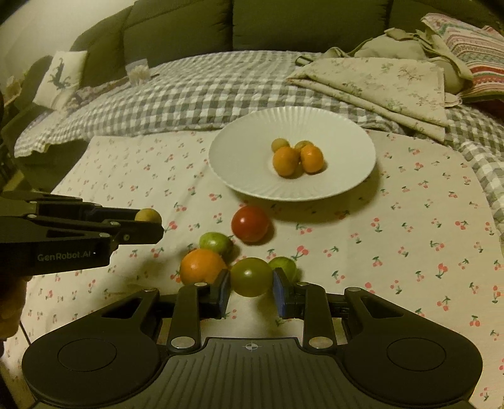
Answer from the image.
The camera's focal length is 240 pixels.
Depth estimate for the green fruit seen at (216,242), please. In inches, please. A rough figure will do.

9

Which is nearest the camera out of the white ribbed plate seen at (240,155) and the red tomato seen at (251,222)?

red tomato

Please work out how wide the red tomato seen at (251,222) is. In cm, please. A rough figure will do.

4

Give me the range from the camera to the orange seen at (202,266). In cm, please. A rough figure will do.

19

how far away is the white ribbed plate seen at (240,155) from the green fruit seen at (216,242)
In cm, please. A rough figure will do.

14

